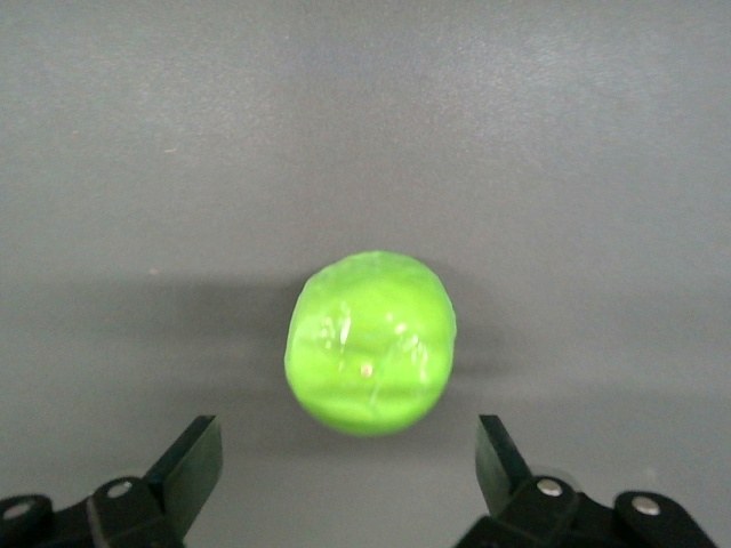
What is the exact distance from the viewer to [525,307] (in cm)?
22.3

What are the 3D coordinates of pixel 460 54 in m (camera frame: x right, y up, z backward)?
(0.043, 0.103, -0.205)

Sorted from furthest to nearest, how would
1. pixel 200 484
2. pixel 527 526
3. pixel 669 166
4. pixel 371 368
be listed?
pixel 669 166
pixel 371 368
pixel 200 484
pixel 527 526

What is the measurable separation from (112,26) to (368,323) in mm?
189

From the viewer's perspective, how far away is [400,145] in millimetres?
212

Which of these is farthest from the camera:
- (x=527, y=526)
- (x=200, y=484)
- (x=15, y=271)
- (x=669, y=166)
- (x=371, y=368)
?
(x=15, y=271)

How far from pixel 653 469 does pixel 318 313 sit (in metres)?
0.206

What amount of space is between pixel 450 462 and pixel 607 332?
0.350 ft

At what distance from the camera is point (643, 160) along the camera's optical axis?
209 mm

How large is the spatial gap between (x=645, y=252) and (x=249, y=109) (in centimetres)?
20.6

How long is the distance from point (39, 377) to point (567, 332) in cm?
28.3

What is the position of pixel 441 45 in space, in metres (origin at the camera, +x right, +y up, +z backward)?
(0.034, 0.107, -0.204)

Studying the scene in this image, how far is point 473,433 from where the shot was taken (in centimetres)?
23.5

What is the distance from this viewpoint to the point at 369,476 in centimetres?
24.2

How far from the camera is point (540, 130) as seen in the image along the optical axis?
209mm

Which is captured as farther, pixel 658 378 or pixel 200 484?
pixel 658 378

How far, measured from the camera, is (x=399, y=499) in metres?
0.243

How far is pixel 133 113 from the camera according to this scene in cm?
21.5

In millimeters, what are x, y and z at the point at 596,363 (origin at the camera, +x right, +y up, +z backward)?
(118, -45, -226)

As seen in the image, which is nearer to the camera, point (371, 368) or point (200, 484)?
point (200, 484)

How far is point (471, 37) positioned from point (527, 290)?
0.124 m

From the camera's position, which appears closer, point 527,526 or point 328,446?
point 527,526

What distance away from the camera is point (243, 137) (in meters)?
0.215
